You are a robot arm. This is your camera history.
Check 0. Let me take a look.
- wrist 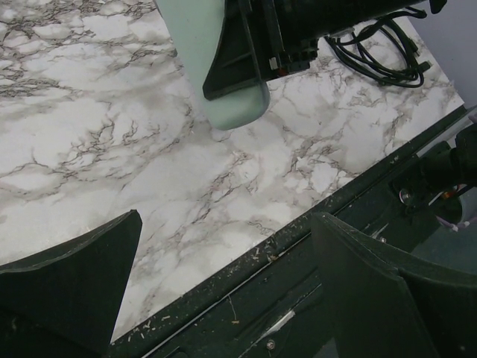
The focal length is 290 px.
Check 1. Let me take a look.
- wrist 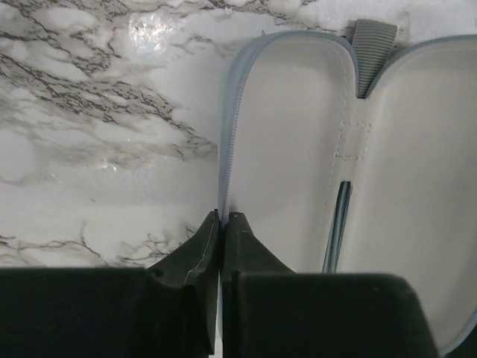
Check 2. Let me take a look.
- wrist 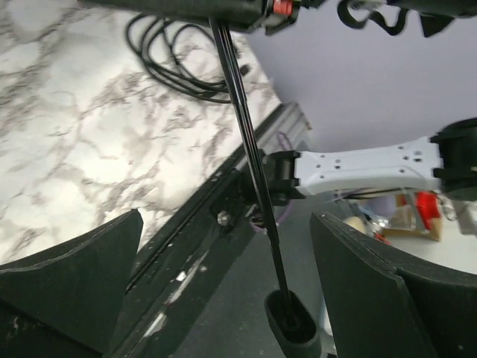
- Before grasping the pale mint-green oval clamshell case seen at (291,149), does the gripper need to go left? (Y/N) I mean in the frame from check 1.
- N
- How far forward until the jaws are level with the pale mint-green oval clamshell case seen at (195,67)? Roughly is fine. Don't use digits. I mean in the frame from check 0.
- Eight inches
